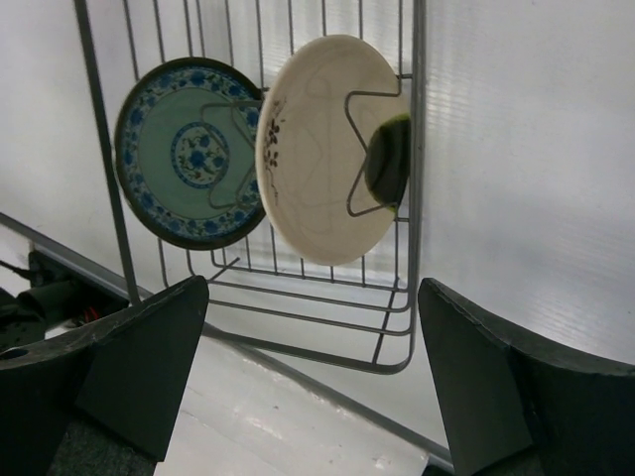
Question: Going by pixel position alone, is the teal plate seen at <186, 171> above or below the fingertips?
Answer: Above

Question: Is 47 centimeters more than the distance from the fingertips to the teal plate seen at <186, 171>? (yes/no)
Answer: Yes

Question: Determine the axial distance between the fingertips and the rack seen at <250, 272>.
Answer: 158 millimeters

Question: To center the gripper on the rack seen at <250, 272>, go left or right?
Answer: Left

